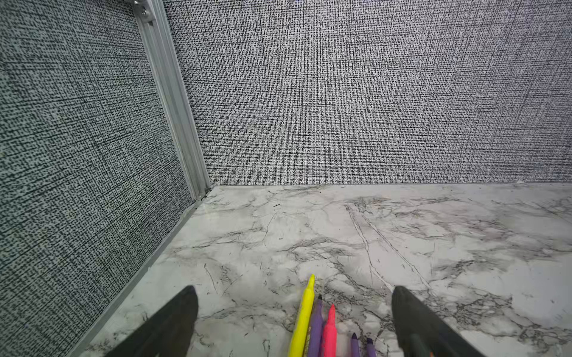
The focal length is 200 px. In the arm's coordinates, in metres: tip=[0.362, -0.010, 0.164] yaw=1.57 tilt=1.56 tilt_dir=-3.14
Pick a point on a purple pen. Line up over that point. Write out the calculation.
Purple pen: at (315, 328)
Where the gripper would land: below the picture
Offset right in the picture ≈ 0.020 m
Offset up in the picture ≈ 0.065 m
Picture right, in the arm's axes = (cos(yaw), sin(yaw)) = (cos(1.57), sin(1.57)) = (0.001, 1.000)
Picture up, in the arm's axes = (-sin(yaw), cos(yaw)) = (-1.000, 0.001)
Move = offset right × picture right + offset up × picture up = 0.020 × (0.001, 1.000) + 0.065 × (-1.000, 0.001) = (-0.065, 0.020) m
New position = tip + move = (0.362, -0.010) + (-0.065, 0.020) = (0.297, 0.010) m
Distance to move = √((-0.065)² + 0.020²) = 0.068 m
Lined up before the move (within 0.02 m)? 0.068 ≥ 0.02, so no
